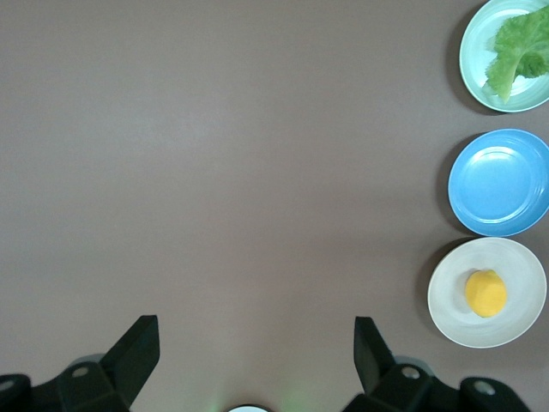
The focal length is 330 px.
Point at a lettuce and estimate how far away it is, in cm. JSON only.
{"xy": [519, 47], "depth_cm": 56.6}
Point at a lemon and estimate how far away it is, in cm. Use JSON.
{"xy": [485, 293], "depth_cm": 59.7}
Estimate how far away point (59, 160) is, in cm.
62.4
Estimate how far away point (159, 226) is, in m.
0.643
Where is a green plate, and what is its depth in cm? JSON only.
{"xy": [474, 64], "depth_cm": 57.9}
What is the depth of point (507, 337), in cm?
64.8
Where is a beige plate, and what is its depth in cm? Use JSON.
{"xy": [450, 313], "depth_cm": 65.1}
